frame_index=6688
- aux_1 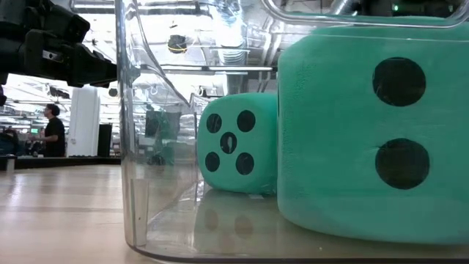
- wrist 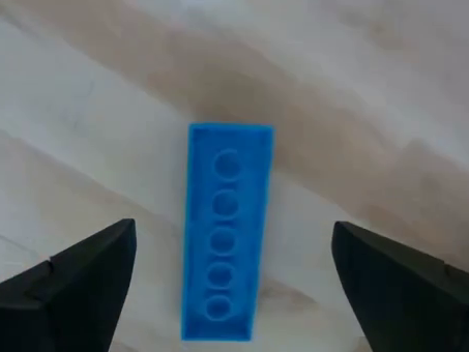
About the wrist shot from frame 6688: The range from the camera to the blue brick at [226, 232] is 14 centimetres.
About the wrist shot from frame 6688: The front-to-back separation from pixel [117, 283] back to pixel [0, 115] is 4 centimetres.
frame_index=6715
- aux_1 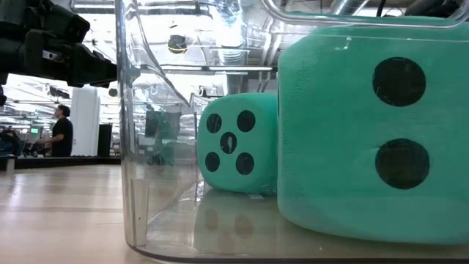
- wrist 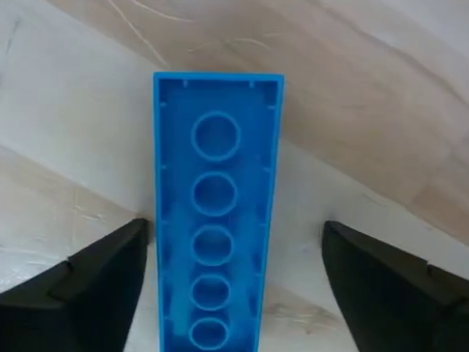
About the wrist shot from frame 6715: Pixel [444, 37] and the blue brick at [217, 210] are 7 centimetres apart.
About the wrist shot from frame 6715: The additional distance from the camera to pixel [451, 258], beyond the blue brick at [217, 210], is 3 centimetres.
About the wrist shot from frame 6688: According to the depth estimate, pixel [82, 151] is 14 centimetres from the camera.
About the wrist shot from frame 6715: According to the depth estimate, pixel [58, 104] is 8 centimetres from the camera.
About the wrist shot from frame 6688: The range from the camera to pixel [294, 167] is 15 centimetres.
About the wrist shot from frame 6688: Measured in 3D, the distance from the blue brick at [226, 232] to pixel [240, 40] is 8 centimetres.
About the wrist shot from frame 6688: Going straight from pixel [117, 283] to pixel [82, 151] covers 7 centimetres.
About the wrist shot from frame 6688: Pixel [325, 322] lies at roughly 17 centimetres from the camera.
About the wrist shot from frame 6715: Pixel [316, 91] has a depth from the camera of 9 centimetres.
